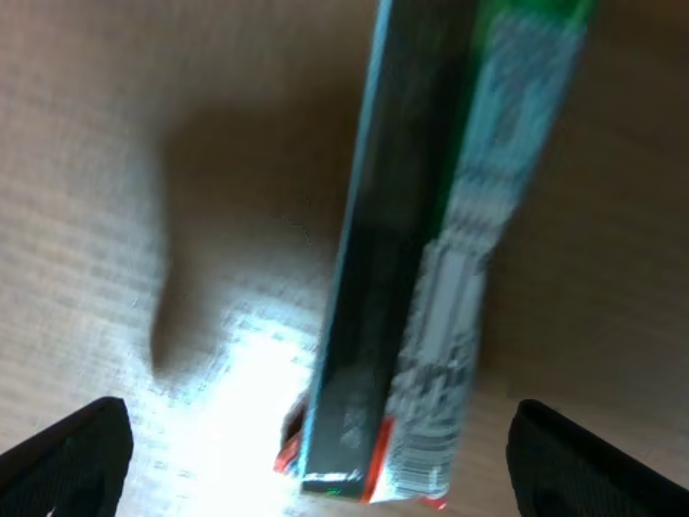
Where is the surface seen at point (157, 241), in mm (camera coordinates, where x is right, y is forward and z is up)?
(-39, 96, 3)

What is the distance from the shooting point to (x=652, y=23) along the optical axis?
0.274ft

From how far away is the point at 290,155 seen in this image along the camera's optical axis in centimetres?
9.0

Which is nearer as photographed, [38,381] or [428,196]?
[428,196]

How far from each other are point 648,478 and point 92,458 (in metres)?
0.086

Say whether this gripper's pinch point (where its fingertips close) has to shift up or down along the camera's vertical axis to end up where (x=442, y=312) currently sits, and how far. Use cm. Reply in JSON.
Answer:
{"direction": "up", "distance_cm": 2.5}

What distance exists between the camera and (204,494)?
0.118m

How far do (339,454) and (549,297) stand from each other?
0.054 m

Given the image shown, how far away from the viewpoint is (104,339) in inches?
4.05

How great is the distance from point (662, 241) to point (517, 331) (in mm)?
33

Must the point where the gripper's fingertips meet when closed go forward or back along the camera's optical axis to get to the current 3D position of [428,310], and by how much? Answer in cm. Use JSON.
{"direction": "back", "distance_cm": 1.8}

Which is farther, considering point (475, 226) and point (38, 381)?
point (38, 381)

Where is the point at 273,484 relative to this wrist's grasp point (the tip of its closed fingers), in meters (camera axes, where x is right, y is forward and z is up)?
(-0.011, 0.022, -0.024)

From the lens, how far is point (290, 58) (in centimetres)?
8.4

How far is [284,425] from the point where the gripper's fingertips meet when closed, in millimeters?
19

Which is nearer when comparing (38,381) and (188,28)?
(188,28)

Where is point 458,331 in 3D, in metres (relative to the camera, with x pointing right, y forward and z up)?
(0.018, 0.077, -0.012)

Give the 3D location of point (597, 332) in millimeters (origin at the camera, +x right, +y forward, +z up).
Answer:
(54, 104, -16)

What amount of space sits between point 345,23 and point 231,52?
2.1 cm

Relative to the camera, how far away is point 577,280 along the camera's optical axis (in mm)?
99

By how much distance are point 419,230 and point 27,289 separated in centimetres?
8.7

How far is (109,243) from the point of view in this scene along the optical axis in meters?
0.096

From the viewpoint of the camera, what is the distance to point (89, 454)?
0.254ft

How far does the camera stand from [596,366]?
106 mm
